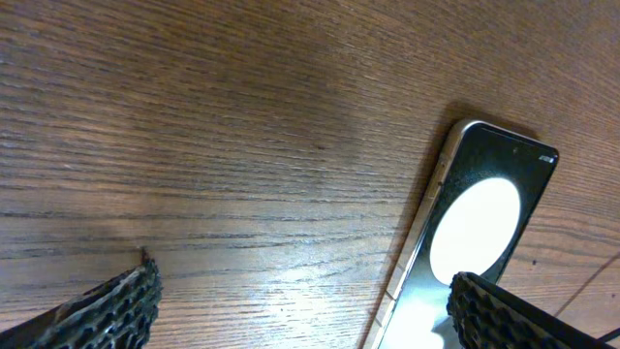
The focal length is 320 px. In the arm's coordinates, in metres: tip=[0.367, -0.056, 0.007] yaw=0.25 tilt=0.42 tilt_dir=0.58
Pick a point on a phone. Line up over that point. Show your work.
Phone: at (496, 164)
Spot straight below the gripper: (284, 250)
Gap right in the picture ≈ 0.092 m
Gap up in the picture ≈ 0.026 m
Picture right, in the arm's axes = (cos(yaw), sin(yaw)) = (cos(0.25), sin(0.25)) = (0.969, 0.247)
Picture up, in the arm's axes = (-sin(yaw), cos(yaw)) = (-0.247, 0.969)
Move = gap right * picture right + gap up * picture up = 0.092 * (0.969, 0.247) + 0.026 * (-0.247, 0.969) = (0.083, 0.048) m
New position = tip + move = (0.367, -0.056) + (0.083, 0.048) = (0.450, -0.008) m
Distance to move = sqrt(0.083^2 + 0.048^2) = 0.096 m
Lined up before moving (within 0.02 m)? 0.096 >= 0.02, so no
